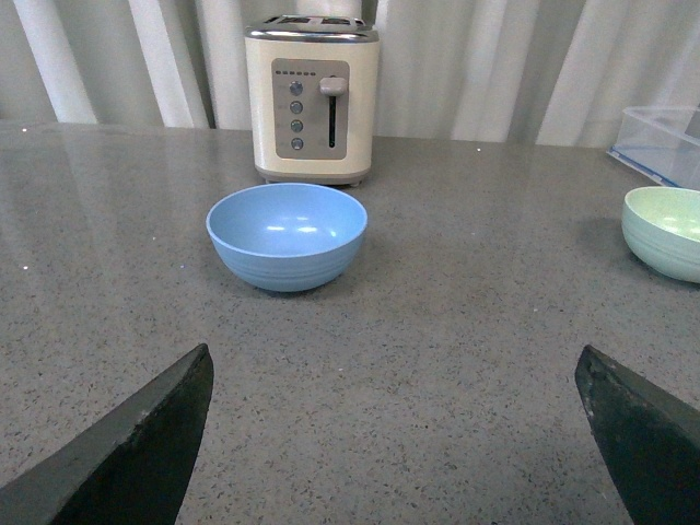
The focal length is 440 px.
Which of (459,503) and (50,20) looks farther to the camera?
(50,20)

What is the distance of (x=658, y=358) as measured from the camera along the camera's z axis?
317 mm

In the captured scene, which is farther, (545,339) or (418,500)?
(545,339)

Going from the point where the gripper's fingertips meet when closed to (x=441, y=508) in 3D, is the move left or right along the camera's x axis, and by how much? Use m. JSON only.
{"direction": "right", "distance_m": 0.038}

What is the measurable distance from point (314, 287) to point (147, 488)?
0.28m

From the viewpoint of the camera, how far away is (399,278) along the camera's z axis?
0.40m

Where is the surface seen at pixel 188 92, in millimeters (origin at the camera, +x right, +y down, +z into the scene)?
(-275, -302, 742)

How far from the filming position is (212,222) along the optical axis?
1.190 feet

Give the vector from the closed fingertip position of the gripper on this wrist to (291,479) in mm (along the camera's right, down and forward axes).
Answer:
(-40, 90, 128)

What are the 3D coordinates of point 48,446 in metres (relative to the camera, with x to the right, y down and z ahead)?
(-0.168, 0.099, 0.242)

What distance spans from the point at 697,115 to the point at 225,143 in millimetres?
776

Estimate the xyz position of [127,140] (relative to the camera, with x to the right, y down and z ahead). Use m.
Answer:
(-0.372, -0.215, 0.726)

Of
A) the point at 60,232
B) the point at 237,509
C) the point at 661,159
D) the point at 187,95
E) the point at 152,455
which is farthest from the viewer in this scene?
the point at 187,95

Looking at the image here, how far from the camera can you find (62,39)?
2.334 ft

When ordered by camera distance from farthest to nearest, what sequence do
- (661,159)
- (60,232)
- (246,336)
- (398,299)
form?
(661,159), (60,232), (398,299), (246,336)

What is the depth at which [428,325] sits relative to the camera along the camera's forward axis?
341 millimetres

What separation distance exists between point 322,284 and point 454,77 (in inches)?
20.36

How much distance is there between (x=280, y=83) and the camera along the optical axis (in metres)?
0.48

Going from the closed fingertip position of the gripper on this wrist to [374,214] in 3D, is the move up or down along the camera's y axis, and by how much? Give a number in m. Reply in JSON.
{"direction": "up", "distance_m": 0.084}

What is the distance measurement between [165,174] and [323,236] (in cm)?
30.4

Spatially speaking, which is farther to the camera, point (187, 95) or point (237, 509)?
point (187, 95)

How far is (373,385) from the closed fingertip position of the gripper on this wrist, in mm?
193

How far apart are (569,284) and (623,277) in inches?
2.38

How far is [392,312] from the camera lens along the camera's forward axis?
0.35 metres

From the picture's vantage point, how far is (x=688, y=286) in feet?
1.30

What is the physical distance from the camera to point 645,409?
0.08 m

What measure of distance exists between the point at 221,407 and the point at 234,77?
627mm
